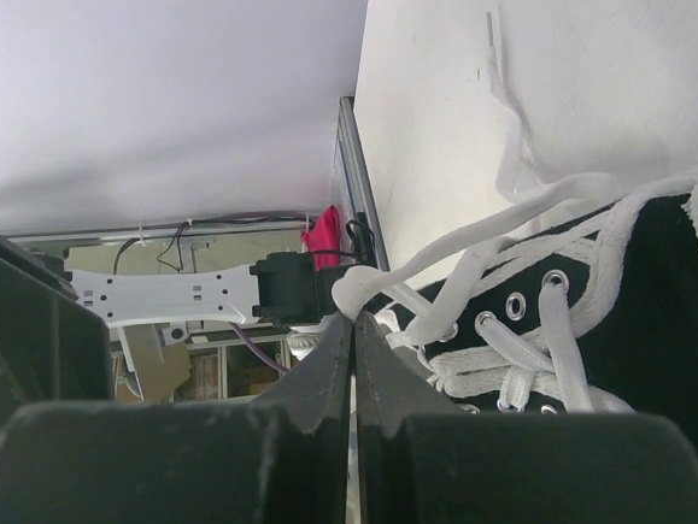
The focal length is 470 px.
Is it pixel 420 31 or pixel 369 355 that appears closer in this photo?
pixel 369 355

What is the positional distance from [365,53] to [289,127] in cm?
23.5

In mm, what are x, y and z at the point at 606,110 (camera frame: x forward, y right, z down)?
(173, 97, -57)

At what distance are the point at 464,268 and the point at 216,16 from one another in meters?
0.580

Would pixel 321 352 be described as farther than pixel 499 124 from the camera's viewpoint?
No

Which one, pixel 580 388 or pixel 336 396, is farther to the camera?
pixel 580 388

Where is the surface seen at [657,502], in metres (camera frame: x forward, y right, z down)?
(0.029, 0.019, 0.015)

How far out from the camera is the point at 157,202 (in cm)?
87.7

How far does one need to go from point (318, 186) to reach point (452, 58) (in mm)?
615

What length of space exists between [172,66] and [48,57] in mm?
150

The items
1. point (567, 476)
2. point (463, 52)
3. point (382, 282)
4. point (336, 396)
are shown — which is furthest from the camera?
point (463, 52)

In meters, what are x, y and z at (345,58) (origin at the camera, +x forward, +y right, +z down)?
(0.681, -0.005, -0.295)

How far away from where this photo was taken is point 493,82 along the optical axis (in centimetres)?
25.8

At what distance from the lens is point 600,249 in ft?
0.384

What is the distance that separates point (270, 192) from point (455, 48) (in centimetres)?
63.5

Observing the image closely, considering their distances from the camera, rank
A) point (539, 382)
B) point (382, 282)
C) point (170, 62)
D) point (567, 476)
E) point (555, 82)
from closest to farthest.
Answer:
point (567, 476)
point (539, 382)
point (382, 282)
point (555, 82)
point (170, 62)

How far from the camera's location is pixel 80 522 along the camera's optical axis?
0.029m

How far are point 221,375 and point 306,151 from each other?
2551 mm

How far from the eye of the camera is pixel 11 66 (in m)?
0.613

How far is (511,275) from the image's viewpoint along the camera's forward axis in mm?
146

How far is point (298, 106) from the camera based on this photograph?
742 mm

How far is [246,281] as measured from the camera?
1.752 ft

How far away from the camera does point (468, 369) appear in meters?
0.150
